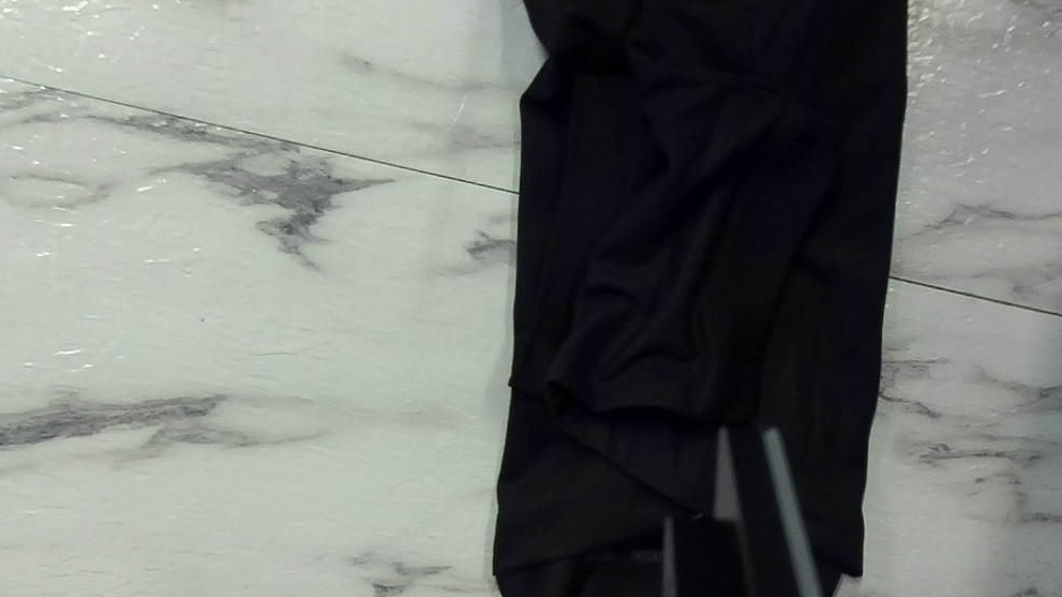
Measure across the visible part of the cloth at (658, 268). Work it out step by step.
Physical size ≈ 18.4 cm
Endpoints: (518, 268), (887, 268)
Apparent size = 887 - 518 = 369 px
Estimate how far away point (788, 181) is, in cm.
53.8
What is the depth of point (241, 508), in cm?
54.3
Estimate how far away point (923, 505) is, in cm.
61.2
